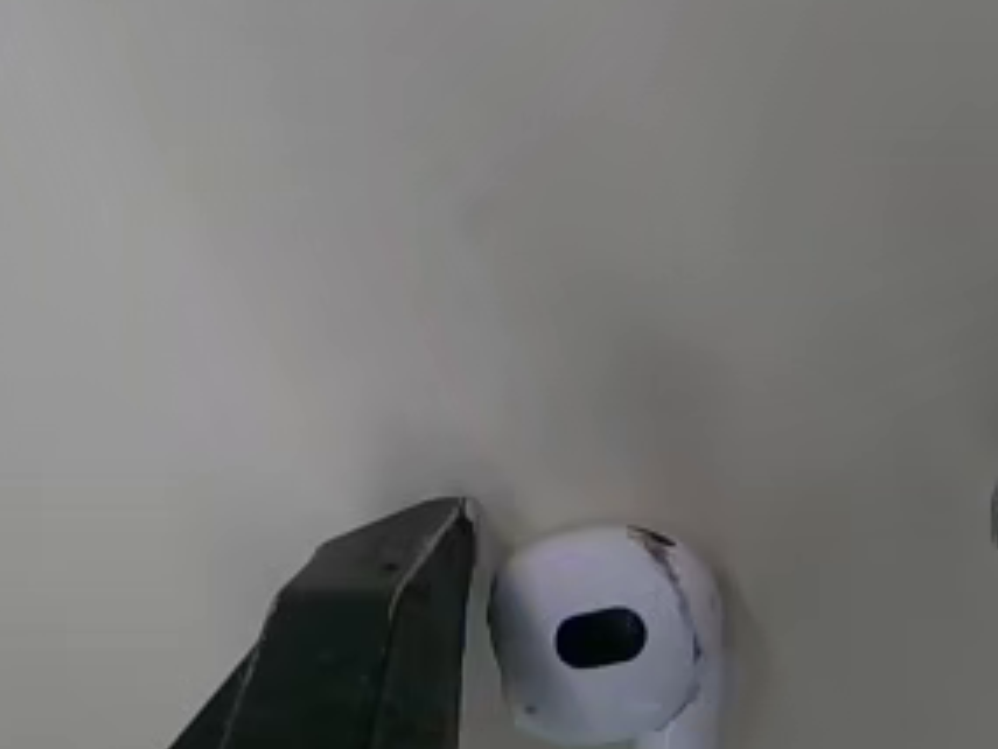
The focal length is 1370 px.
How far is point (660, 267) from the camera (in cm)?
10.1
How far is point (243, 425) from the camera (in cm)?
10.2
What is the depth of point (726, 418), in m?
0.104
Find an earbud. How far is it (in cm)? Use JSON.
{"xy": [607, 624], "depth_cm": 10.0}
